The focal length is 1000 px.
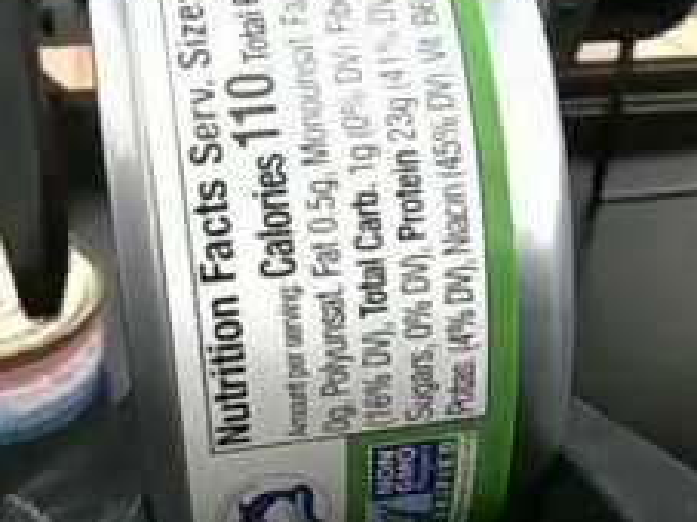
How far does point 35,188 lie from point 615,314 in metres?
0.351

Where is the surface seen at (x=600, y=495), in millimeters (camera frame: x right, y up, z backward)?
(19, -18, -78)

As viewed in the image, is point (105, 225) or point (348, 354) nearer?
point (348, 354)

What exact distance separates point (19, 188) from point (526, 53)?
0.218 feet

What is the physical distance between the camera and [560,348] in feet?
0.262

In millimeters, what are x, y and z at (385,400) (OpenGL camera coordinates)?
(3, -10, -76)

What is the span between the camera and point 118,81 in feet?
0.230

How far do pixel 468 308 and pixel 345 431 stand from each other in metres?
0.013

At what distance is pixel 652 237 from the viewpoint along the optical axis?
1.593 feet

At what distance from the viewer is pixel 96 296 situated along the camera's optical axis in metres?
0.353

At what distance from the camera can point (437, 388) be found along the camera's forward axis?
77mm

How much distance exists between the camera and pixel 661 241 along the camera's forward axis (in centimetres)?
48.6

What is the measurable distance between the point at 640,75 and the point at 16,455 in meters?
0.421

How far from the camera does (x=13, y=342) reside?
13.03 inches

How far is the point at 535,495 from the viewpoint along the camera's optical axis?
0.087 meters

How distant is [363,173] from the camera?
7.3 centimetres

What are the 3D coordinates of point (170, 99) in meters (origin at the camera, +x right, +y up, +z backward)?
(-0.013, 0.011, -0.070)

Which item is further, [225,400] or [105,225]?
[105,225]

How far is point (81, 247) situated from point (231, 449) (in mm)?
317
